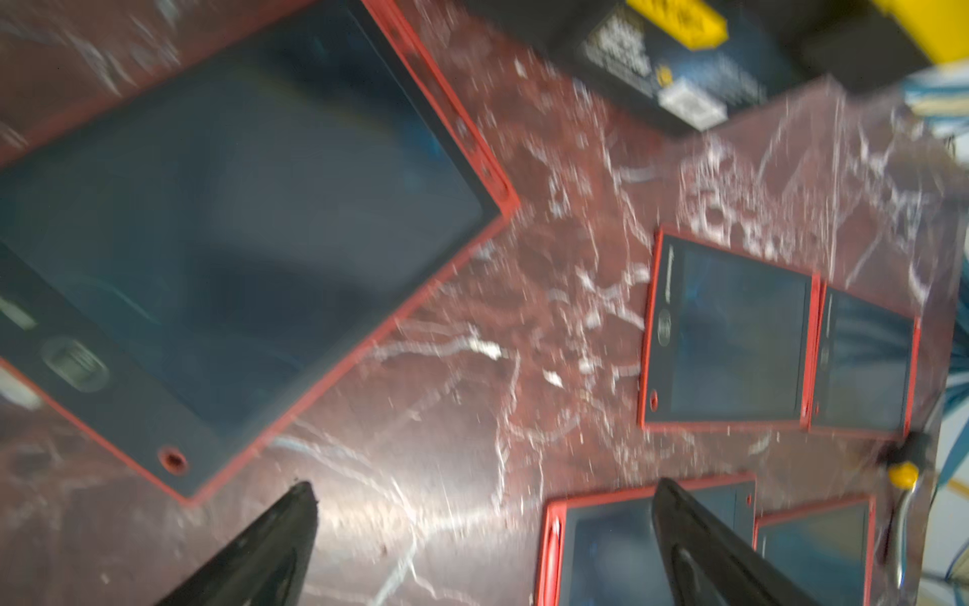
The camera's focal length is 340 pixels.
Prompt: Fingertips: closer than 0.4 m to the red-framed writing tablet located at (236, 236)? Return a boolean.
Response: True

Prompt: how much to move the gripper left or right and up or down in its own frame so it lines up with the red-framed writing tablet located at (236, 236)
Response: Left by 0.115 m / up by 0.042 m

